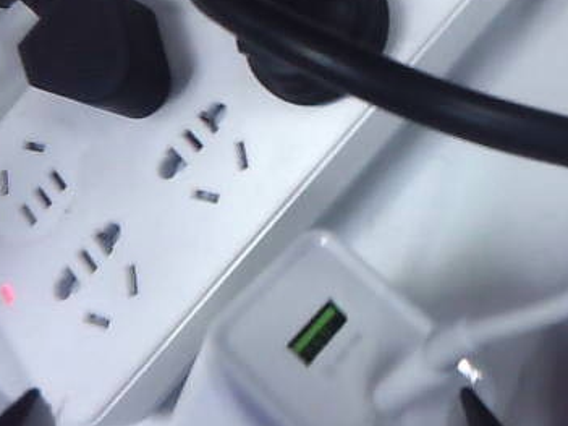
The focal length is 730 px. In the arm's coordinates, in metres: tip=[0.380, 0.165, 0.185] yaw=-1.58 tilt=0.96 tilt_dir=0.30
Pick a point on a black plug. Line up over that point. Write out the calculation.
Black plug: pixel (93, 49)
Spot straight below the gripper: (335, 400)
Offset right in the picture: about -0.076 m
Offset up in the picture: about 0.082 m
Picture right, in the arm's axes = (cos(yaw), sin(yaw)) = (cos(-1.58), sin(-1.58)) = (-0.009, -1.000)
Picture up, in the arm's axes = (-sin(yaw), cos(yaw)) = (1.000, -0.009)
Move = offset right * picture right + offset up * picture up = -0.076 * (-0.009, -1.000) + 0.082 * (1.000, -0.009) = (0.083, 0.075) m
New position = tip + move = (0.380, 0.165) + (0.083, 0.075) = (0.463, 0.240) m
Distance to move = sqrt(0.083^2 + 0.075^2) = 0.112 m
Lined up already (within 0.02 m)? 0.112 >= 0.02, so no
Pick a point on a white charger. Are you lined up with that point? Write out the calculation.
White charger: pixel (275, 421)
Spot straight below the gripper: (335, 400)
Offset right in the picture: about -0.009 m
Offset up in the picture: about -0.003 m
Picture right, in the arm's axes = (cos(yaw), sin(yaw)) = (cos(-1.58), sin(-1.58)) = (-0.009, -1.000)
Picture up, in the arm's axes = (-sin(yaw), cos(yaw)) = (1.000, -0.009)
Move = offset right * picture right + offset up * picture up = -0.009 * (-0.009, -1.000) + (-0.003) * (1.000, -0.009) = (-0.003, 0.009) m
New position = tip + move = (0.380, 0.165) + (-0.003, 0.009) = (0.377, 0.174) m
Distance to move = sqrt((-0.003)^2 + 0.009^2) = 0.009 m
Lined up (within 0.02 m)? 0.009 < 0.02, so yes
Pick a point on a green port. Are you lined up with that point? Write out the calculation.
Green port: pixel (316, 336)
Spot straight below the gripper: (335, 400)
Offset right in the picture: about -0.005 m
Offset up in the picture: about 0.011 m
Picture right, in the arm's axes = (cos(yaw), sin(yaw)) = (cos(-1.58), sin(-1.58)) = (-0.009, -1.000)
Picture up, in the arm's axes = (-sin(yaw), cos(yaw)) = (1.000, -0.009)
Move = offset right * picture right + offset up * picture up = -0.005 * (-0.009, -1.000) + 0.011 * (1.000, -0.009) = (0.011, 0.005) m
New position = tip + move = (0.380, 0.165) + (0.011, 0.005) = (0.391, 0.170) m
Distance to move = sqrt(0.011^2 + 0.005^2) = 0.012 m
Lined up (within 0.02 m)? 0.012 < 0.02, so yes
